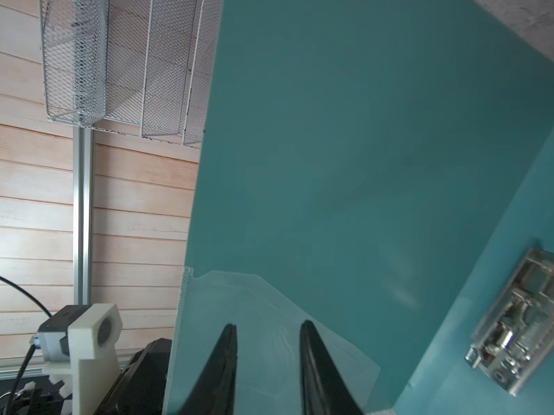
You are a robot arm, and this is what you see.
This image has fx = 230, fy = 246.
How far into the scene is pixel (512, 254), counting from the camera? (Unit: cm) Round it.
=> Approximately 19 centimeters.
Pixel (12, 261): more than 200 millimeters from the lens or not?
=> Yes.
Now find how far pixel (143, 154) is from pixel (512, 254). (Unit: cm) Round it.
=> 59 centimeters
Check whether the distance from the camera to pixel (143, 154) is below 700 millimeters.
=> Yes.
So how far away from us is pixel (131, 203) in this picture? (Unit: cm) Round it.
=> Looks like 53 centimeters.
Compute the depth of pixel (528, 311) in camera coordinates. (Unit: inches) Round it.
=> Somewhere near 7 inches.
